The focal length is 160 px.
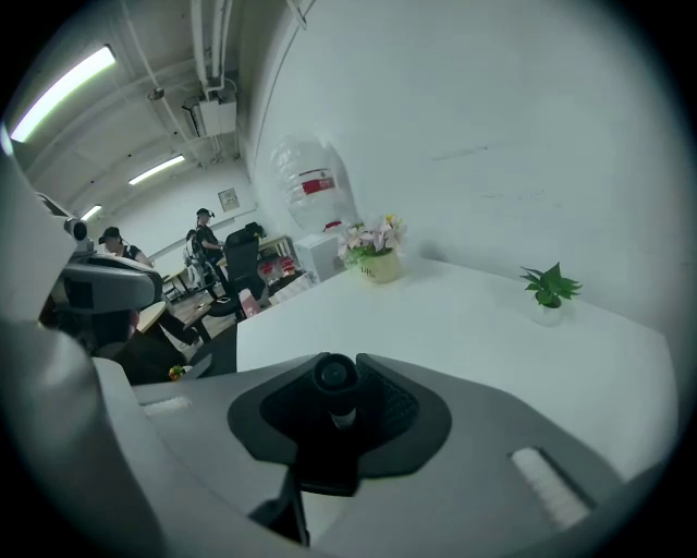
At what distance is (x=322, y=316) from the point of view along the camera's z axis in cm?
39.4

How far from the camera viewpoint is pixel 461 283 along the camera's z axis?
14.22 inches

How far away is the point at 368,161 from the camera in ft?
1.904

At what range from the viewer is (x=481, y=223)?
359 mm

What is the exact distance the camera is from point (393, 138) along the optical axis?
0.444 m

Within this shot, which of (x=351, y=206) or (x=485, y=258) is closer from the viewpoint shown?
(x=485, y=258)

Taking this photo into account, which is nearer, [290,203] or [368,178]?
[368,178]

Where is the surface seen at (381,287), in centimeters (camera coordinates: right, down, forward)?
(9.2, 3.2, 44.3)

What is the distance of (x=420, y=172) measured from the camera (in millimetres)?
438

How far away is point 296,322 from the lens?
1.294ft

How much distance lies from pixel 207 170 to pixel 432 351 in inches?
197.03

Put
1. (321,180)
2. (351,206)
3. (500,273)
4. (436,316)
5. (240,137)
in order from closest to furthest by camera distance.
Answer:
(436,316) → (500,273) → (321,180) → (351,206) → (240,137)

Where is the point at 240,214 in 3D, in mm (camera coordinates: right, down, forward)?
(-2714, -1548, 3585)

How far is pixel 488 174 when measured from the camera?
289mm

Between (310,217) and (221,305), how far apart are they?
4.030 ft

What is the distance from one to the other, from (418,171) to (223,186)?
4.564 m

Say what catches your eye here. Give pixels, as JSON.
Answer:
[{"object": "marker", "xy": [333, 377]}]

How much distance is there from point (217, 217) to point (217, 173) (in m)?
1.062
